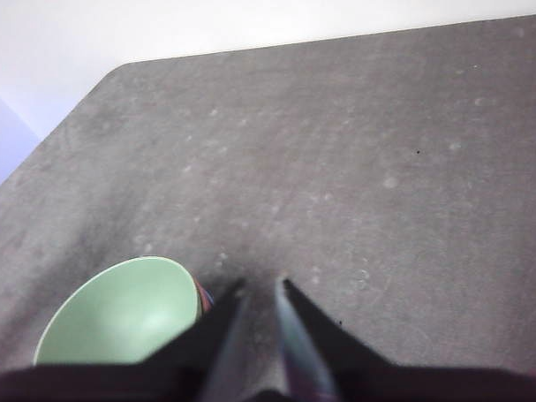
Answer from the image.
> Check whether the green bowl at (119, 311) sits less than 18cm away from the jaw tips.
No.
